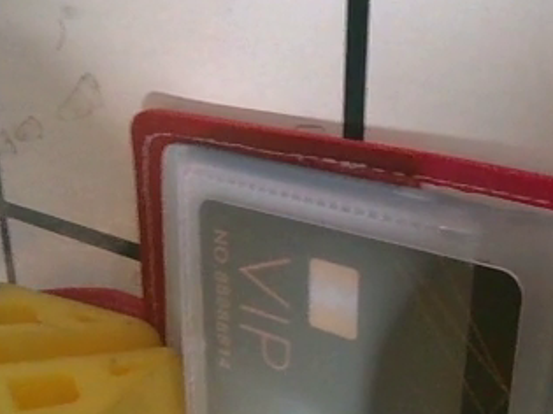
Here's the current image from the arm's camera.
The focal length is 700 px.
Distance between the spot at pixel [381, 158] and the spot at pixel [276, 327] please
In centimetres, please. Around 3.0 centimetres.
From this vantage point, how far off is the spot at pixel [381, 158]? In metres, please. 0.101 metres, roughly.
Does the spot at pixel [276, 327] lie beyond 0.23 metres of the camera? No
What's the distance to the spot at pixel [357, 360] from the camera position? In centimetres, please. The spot at pixel [357, 360] sits about 9.8 centimetres away.
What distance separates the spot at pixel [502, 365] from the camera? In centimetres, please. 8.4 centimetres.
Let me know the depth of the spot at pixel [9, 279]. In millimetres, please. The depth is 181 millimetres.
